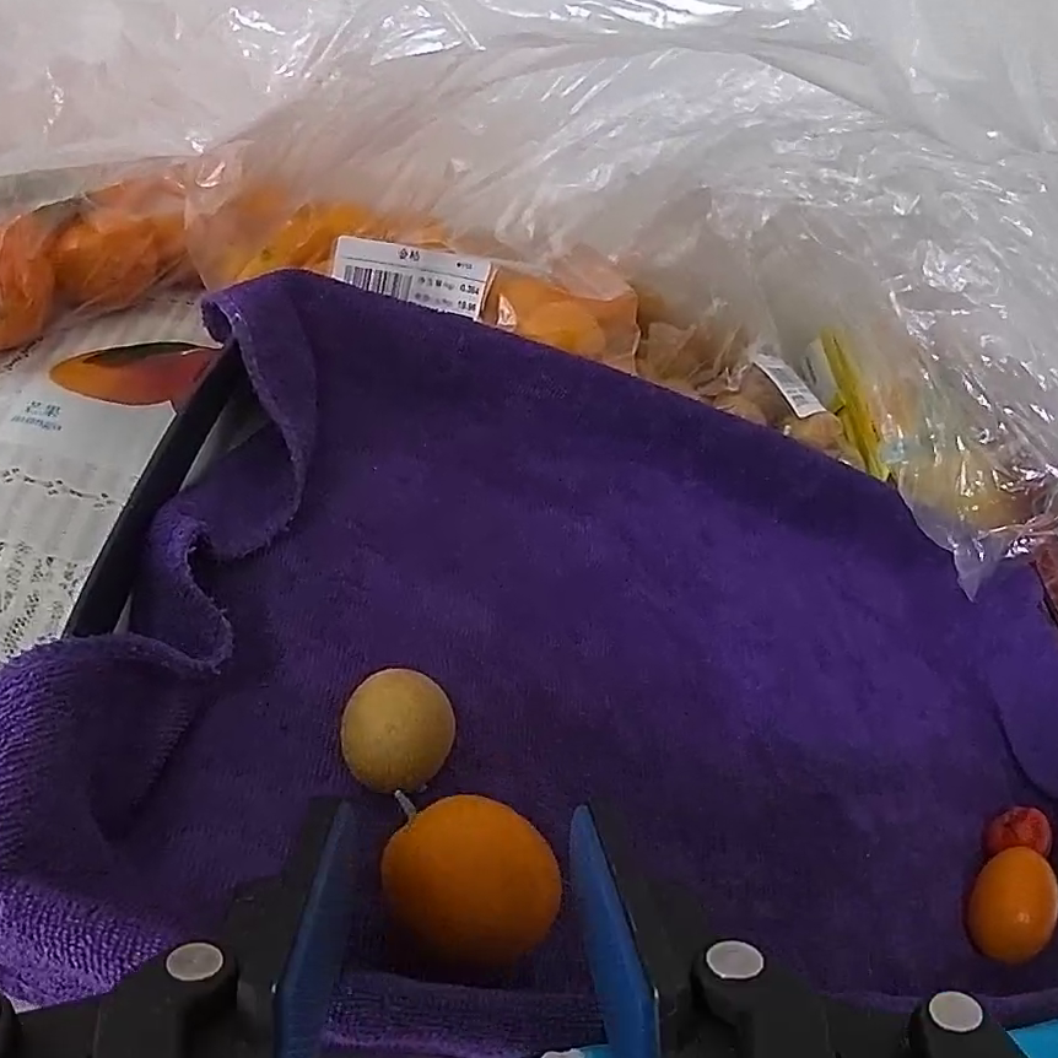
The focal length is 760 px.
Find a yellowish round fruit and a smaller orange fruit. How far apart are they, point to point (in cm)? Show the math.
Yellowish round fruit: pixel (397, 729), depth ≈ 14.9 cm
Smaller orange fruit: pixel (1016, 896), depth ≈ 16.7 cm
Offset across the image ≈ 18.6 cm
Depth offset = 16.7 − 14.9 = 1.8 cm
Straight-line distance = √(offset across the image² + depth offset²) = √(18.6² + 1.8²) = 18.7 cm
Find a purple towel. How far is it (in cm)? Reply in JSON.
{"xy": [662, 613], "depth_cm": 22.3}
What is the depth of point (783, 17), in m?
0.082
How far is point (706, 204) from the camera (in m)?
0.206
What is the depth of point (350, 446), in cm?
22.4
